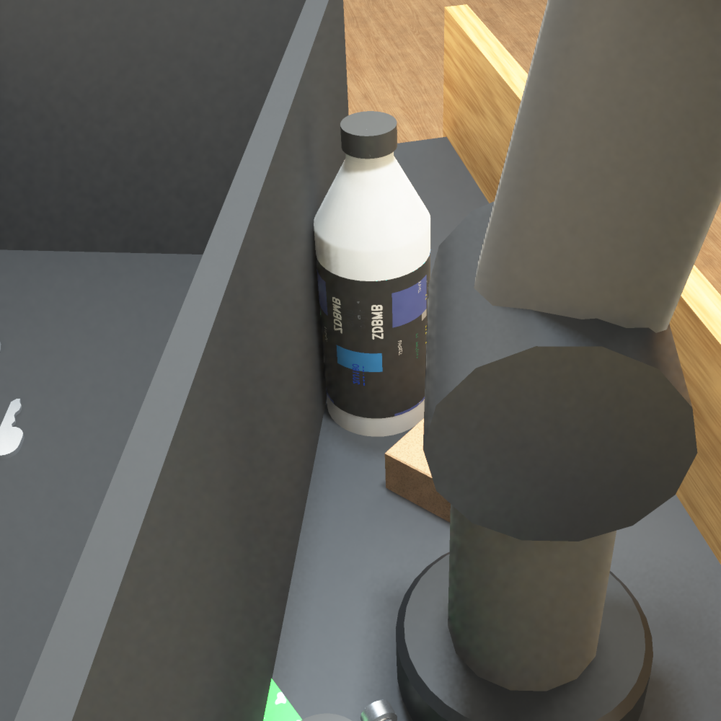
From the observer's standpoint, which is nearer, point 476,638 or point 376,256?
point 476,638

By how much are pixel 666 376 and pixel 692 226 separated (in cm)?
4.7

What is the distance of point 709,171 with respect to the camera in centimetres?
30.6

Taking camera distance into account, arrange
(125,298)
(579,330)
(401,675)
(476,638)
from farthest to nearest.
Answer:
(125,298) → (401,675) → (476,638) → (579,330)

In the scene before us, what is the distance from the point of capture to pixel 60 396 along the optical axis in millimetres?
683

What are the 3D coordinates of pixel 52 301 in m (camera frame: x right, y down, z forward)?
(-0.227, -0.043, 0.770)

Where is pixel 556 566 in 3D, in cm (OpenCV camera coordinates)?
(7.7, 8.1, 40.8)

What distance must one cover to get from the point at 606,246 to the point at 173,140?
0.501 meters

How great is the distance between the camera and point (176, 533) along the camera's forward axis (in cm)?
33.1

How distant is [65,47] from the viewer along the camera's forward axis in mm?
718

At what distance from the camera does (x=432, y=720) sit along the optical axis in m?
0.465

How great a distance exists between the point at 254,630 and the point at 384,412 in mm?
202

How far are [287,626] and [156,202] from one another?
14.88 inches

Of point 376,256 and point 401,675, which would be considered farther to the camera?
point 376,256

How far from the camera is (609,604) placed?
495 millimetres

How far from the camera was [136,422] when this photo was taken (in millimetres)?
329

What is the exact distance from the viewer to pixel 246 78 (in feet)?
2.358

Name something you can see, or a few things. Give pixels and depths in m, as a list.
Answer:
- bottle (373,283): 0.575 m
